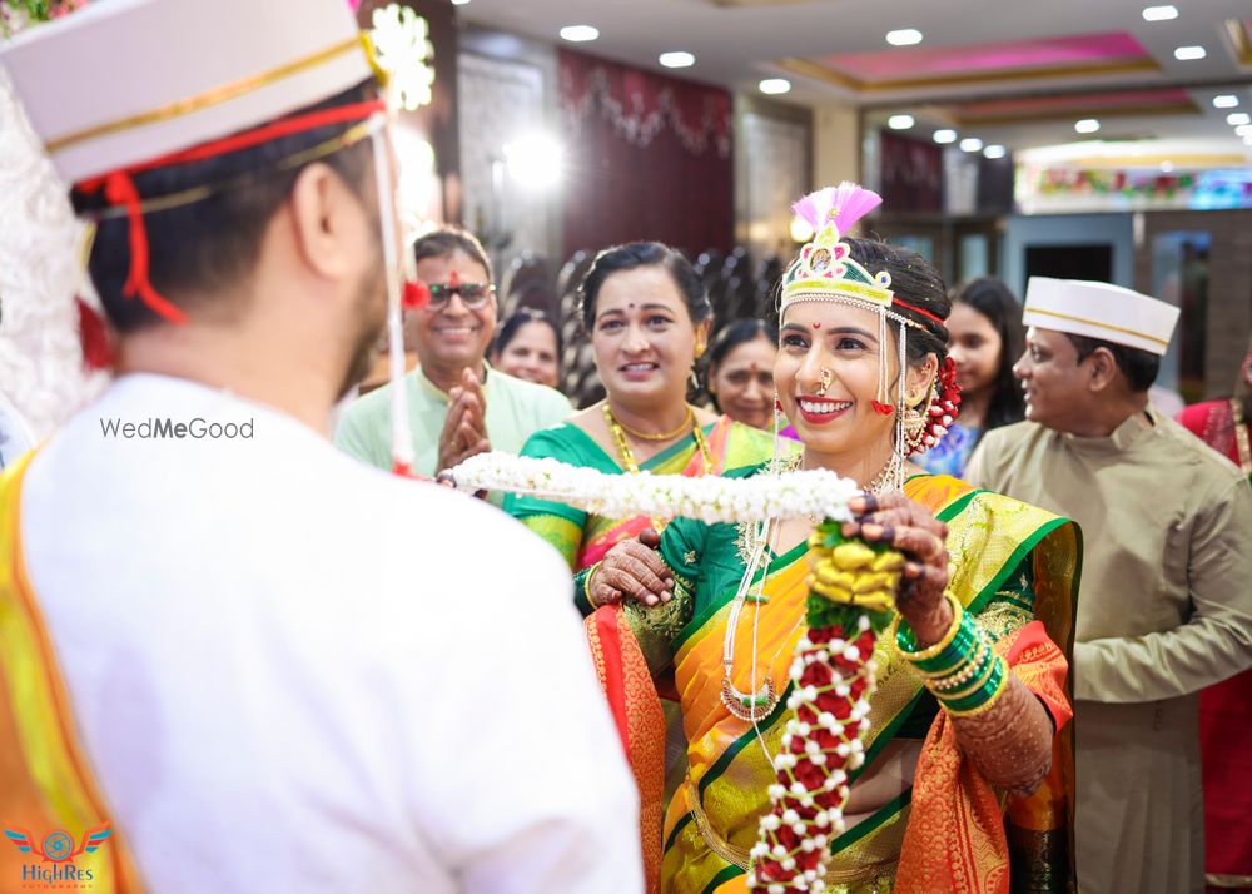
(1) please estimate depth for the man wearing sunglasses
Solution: roughly 311 centimetres
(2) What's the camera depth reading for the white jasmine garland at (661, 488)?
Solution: roughly 175 centimetres
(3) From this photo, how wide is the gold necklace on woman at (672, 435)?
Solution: roughly 16 centimetres
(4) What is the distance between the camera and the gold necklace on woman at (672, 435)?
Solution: roughly 277 centimetres
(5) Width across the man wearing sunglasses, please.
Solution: roughly 41 centimetres
